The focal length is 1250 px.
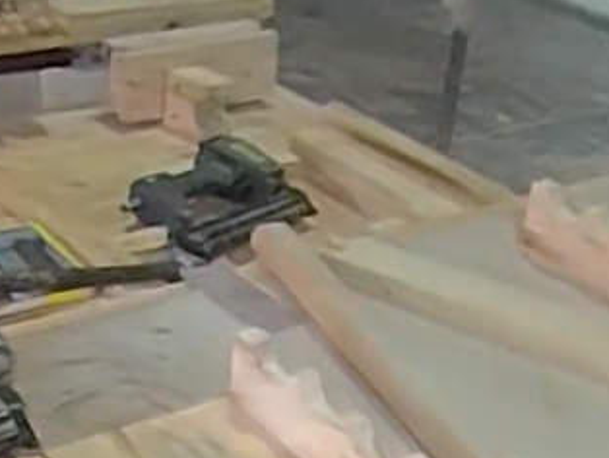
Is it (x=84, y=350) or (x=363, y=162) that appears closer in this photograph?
(x=84, y=350)

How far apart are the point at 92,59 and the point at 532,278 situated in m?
0.82

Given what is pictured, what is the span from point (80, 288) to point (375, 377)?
41.1 cm

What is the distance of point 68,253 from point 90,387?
1.692 ft

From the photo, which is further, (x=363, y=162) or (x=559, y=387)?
(x=363, y=162)

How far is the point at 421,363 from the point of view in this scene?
93.4 cm

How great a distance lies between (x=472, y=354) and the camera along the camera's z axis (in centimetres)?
95.3

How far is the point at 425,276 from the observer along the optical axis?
103.1cm

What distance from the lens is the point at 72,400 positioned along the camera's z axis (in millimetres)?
845

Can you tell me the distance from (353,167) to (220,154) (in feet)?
0.63

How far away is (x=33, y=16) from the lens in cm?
154.9

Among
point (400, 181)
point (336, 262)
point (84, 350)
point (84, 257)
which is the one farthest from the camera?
point (400, 181)

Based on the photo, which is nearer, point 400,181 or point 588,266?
point 588,266

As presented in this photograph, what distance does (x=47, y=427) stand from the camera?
0.82 meters

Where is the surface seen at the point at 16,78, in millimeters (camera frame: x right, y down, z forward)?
(-378, -198, 1612)

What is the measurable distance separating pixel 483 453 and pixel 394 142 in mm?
903

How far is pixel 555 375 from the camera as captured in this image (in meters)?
0.94

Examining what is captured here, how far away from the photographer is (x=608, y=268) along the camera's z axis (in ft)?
3.48

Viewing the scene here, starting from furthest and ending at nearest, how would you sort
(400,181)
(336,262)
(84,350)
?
(400,181) → (336,262) → (84,350)

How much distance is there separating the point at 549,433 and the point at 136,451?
294 millimetres

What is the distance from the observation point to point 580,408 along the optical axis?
0.91 m

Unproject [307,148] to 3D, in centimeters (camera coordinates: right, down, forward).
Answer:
(0.3, -10.2, 158.2)

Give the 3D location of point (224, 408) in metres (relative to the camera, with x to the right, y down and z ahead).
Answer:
(-0.053, 0.117, 0.811)
